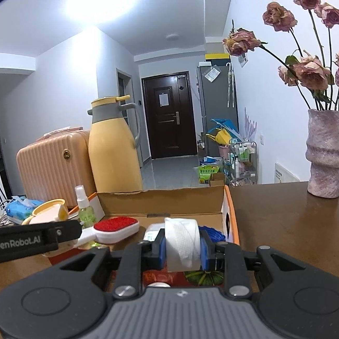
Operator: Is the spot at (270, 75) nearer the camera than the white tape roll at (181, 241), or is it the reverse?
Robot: the white tape roll at (181, 241)
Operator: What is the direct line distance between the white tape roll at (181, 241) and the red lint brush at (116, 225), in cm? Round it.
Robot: approx. 23 cm
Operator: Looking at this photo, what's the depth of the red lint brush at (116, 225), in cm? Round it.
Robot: approx. 33 cm
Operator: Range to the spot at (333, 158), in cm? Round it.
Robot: approx. 36 cm
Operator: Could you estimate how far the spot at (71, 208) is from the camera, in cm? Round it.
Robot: approx. 55 cm
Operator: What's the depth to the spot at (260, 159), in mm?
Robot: approx. 1796 mm
